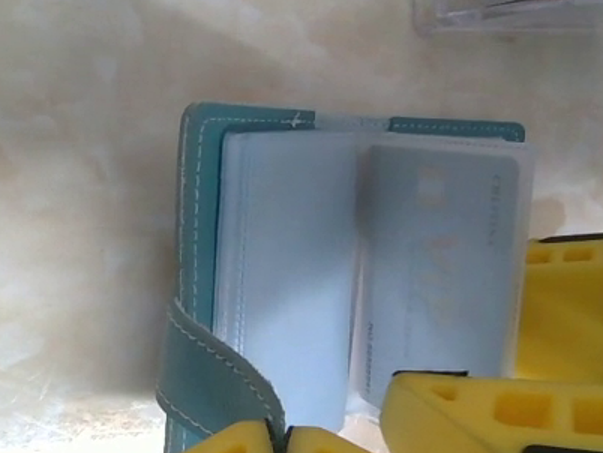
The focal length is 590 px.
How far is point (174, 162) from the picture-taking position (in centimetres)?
16.8

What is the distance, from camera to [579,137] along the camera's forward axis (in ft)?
0.82

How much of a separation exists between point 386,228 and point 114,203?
7.5 centimetres

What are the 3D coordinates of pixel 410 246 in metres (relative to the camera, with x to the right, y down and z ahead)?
(0.029, 0.005, 0.157)

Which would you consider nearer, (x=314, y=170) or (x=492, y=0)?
(x=314, y=170)

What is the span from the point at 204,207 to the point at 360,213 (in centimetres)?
4.9

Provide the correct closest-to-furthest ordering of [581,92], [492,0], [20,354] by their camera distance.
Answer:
[20,354] < [492,0] < [581,92]

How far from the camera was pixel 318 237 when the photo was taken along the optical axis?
0.509ft

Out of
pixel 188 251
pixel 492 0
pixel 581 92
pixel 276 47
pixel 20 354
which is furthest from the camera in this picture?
pixel 581 92

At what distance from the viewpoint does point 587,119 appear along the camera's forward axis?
0.823 feet

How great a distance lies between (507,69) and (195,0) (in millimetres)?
122

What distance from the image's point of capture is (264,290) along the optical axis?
0.480 ft

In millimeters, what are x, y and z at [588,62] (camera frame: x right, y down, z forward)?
(117, -67, 246)

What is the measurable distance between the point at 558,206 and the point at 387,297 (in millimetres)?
122

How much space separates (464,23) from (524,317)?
0.351 feet

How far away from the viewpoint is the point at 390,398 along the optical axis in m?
0.12

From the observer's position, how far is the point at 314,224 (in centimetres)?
15.4

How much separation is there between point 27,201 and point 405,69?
0.13m

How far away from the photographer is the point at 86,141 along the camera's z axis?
15.6 centimetres

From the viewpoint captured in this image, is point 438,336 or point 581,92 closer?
point 438,336

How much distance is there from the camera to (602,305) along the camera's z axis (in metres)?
0.16

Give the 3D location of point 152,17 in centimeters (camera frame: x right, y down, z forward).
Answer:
(-4.1, -5.7, 16.0)

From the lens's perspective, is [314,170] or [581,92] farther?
[581,92]
